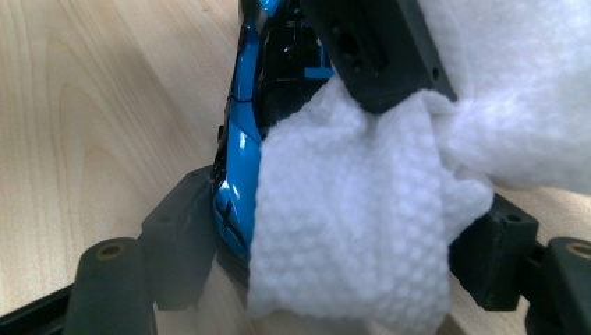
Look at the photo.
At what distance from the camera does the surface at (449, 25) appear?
6.5 centimetres
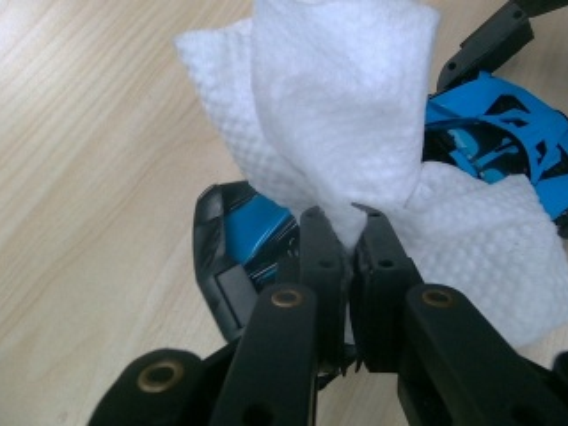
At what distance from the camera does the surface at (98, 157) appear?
16.8 centimetres
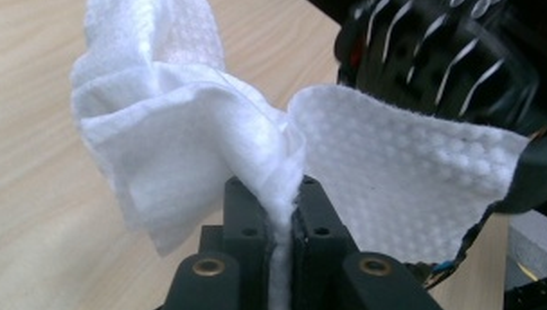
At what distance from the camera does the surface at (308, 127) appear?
10.1 centimetres
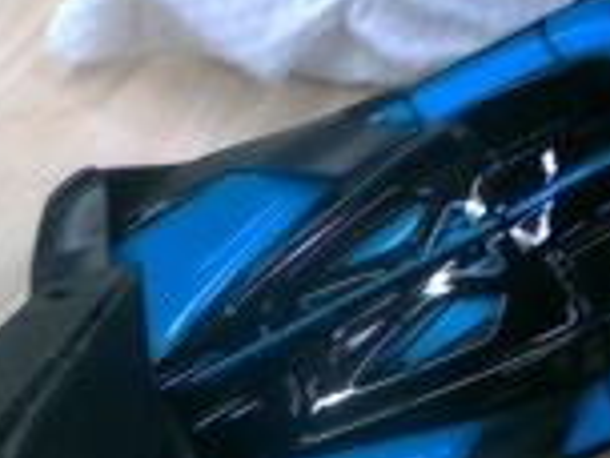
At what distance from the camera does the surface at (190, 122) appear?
16.2 centimetres
